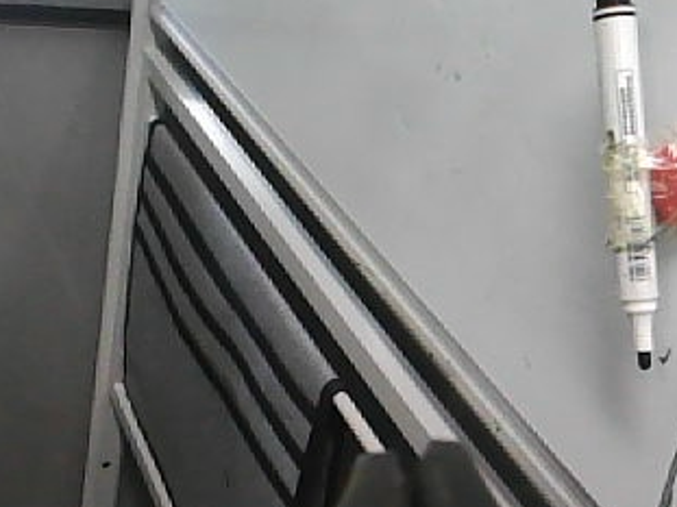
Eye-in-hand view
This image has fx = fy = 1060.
### Taking depth into account, what's the distance between point x=562, y=312 and point x=51, y=373? [centimetres] Roughly is fine. Return JSON.
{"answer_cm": 87}

### Find the distance between point x=379, y=351 and the camera. [centimetres] Roughly is fine. Return JSON.
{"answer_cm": 61}

### If I'm looking through this camera, how far away is point x=299, y=475? [centimetres] Roughly is fine. Return JSON.
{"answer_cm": 72}

### Can you see whether point x=597, y=301 or point x=51, y=373 is farther from the camera? Return JSON.
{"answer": "point x=51, y=373"}

